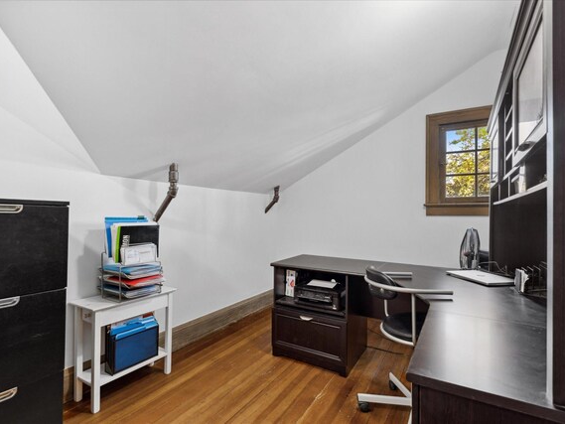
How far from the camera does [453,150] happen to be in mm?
3223

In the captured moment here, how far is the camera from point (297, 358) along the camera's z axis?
251 centimetres

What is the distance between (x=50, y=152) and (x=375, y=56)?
2107mm

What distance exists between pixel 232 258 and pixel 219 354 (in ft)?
3.61

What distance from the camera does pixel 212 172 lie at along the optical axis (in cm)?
274

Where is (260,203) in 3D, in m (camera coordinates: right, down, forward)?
(-0.28, -0.11, 3.93)

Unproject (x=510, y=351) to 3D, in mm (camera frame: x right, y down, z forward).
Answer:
(709, 432, 950)

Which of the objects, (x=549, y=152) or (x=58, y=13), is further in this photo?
(x=58, y=13)

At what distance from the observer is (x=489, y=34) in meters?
2.55

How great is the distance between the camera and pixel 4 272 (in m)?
1.35

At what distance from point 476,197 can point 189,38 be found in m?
3.01

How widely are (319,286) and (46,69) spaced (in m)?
2.12

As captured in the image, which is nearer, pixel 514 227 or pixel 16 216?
pixel 16 216

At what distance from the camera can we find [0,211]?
1341 millimetres

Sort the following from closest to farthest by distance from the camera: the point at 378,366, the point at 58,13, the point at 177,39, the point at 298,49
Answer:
the point at 58,13 → the point at 177,39 → the point at 298,49 → the point at 378,366

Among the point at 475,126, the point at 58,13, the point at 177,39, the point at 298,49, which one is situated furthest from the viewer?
the point at 475,126

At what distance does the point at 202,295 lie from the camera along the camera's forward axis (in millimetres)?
2981

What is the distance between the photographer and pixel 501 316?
4.20 ft

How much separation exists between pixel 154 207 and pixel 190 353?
4.19 ft

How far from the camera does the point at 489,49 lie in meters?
2.86

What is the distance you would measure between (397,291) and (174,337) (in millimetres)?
1939

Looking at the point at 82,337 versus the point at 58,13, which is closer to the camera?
the point at 58,13

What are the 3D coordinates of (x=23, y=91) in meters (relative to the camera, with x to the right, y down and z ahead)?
(-1.24, -0.57, 1.45)
